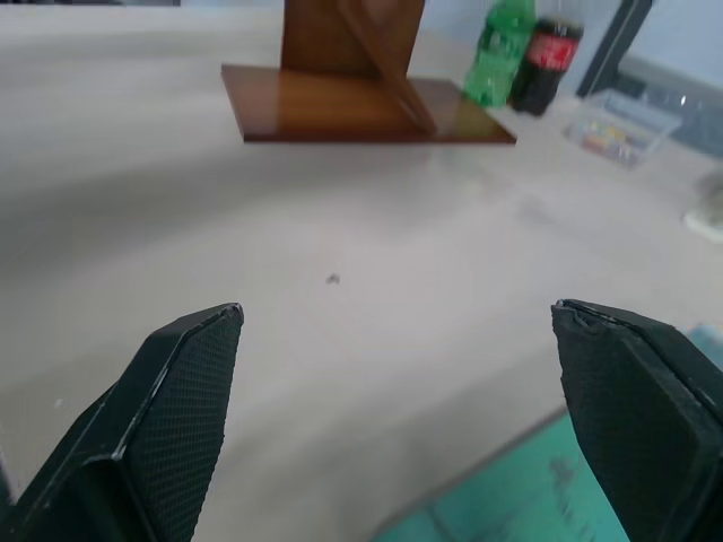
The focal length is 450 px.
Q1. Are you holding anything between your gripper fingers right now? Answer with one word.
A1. No

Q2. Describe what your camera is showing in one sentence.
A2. Two dark gripper fingers frame a pale tabletop holding a brown wooden stand, a green bottle, a dark bottle with a red label, a clear plastic container of small colourful items and a teal surface at the lower right.

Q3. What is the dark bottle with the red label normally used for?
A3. Holding a soft drink

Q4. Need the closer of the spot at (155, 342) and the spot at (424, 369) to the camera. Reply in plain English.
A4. It's the spot at (155, 342).

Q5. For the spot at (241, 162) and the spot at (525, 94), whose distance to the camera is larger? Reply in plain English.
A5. The spot at (525, 94), it's more distant.

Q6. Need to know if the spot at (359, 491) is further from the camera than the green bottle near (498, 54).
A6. No

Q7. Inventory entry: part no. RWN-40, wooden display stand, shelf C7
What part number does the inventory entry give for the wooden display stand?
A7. RWN-40

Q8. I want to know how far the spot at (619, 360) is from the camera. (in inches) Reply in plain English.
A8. It's about 2.9 inches away.

